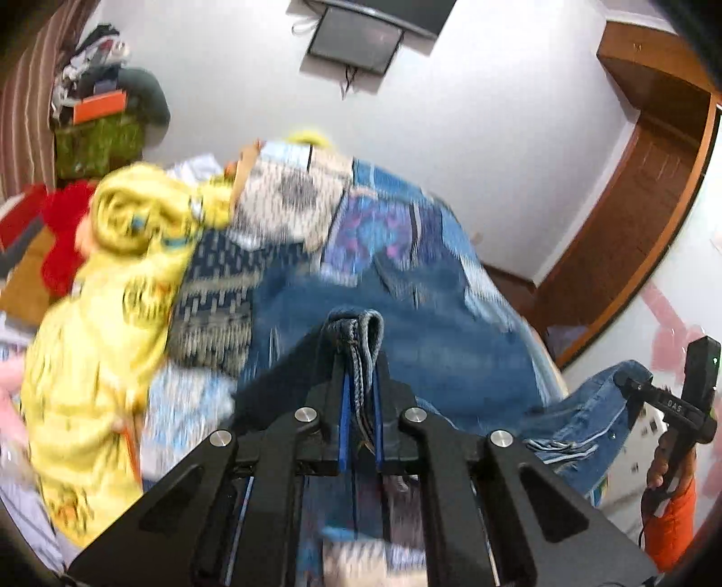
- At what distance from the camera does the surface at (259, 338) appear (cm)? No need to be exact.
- 32 centimetres.
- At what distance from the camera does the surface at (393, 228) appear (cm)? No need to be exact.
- 63 centimetres.
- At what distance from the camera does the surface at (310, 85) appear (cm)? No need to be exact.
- 108 centimetres.
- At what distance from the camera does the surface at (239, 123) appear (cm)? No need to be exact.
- 116 centimetres.
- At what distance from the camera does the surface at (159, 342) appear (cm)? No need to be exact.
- 28 centimetres.
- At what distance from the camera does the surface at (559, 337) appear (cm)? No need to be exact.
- 145 centimetres.
